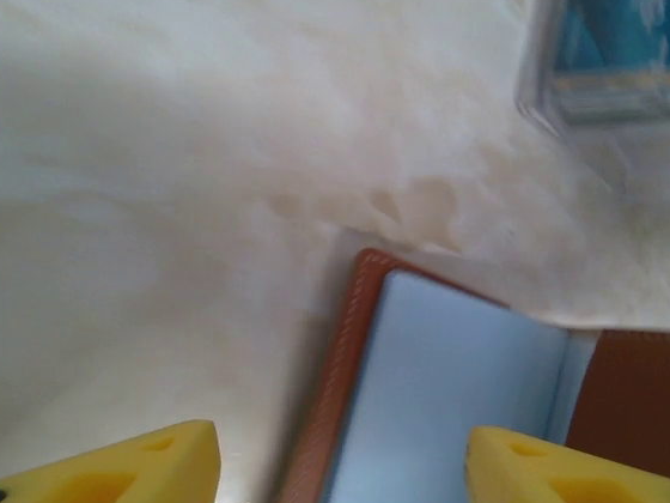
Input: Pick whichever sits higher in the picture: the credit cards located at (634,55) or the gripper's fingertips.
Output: the credit cards located at (634,55)
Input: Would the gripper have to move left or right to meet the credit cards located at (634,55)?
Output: right
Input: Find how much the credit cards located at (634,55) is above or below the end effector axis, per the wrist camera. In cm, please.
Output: up 6.9 cm
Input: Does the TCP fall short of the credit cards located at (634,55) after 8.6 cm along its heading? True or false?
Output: true
